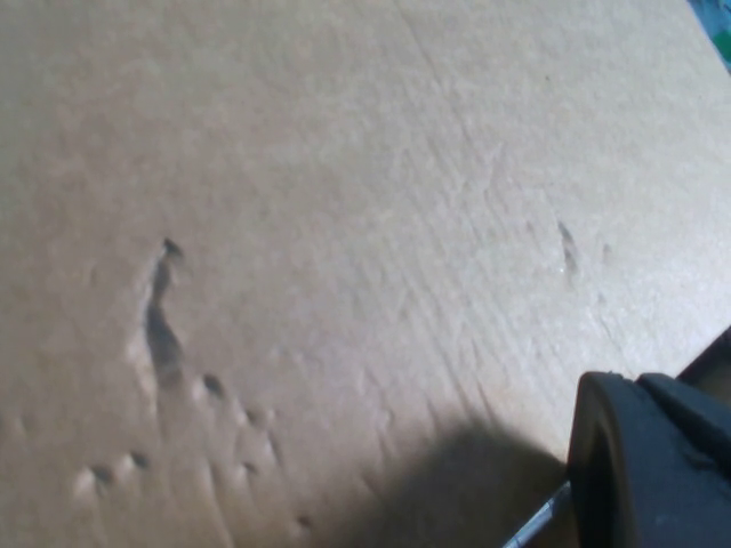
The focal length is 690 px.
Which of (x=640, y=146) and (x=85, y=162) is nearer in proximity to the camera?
(x=85, y=162)

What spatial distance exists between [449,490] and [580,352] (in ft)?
0.150

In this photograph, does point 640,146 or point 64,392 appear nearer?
point 64,392

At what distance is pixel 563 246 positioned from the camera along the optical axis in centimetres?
14.2

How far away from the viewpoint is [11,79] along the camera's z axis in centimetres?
8.4

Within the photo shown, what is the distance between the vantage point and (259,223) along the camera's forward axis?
98 millimetres

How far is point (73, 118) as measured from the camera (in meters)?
0.087

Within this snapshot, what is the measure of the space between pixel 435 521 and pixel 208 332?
4.1 centimetres

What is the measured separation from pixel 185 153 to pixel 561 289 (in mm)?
78

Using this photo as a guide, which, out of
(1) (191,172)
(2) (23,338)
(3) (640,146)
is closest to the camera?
(2) (23,338)

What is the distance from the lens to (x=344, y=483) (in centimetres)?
9.1

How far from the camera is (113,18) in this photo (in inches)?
3.77

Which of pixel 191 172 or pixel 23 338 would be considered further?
pixel 191 172

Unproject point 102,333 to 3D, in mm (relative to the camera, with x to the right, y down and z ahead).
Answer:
(-30, 6, 79)

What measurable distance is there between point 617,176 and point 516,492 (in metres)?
0.089

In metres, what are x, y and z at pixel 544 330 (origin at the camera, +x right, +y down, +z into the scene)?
(0.032, 0.009, 0.128)

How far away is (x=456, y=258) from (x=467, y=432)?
0.031m

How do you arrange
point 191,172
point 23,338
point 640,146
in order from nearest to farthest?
point 23,338 → point 191,172 → point 640,146

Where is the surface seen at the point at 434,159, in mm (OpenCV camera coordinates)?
(12, -22, 128)

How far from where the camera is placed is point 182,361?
83 millimetres

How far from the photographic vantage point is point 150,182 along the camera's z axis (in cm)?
9.0

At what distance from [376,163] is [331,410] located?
0.147 ft

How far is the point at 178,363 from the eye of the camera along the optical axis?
8.3cm
